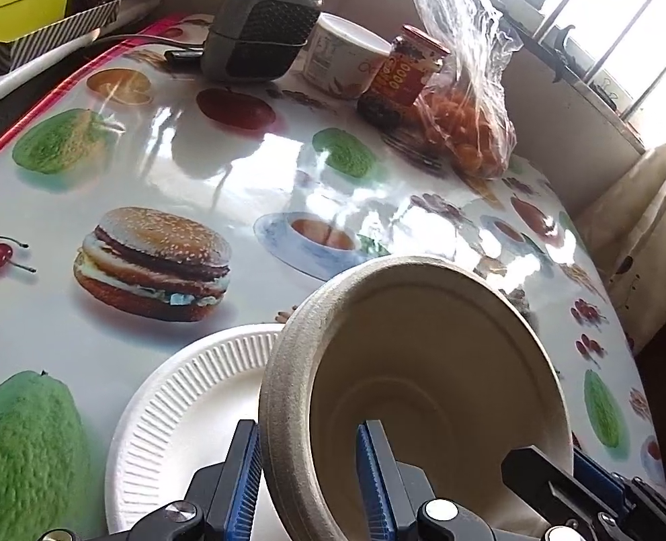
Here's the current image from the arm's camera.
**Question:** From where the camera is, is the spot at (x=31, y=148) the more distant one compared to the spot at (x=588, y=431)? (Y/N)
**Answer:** N

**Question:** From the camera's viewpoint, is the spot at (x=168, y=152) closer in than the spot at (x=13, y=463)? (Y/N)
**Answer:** N

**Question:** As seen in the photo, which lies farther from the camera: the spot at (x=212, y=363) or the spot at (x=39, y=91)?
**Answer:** spot at (x=39, y=91)

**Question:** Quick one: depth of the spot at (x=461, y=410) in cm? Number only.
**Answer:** 17.4

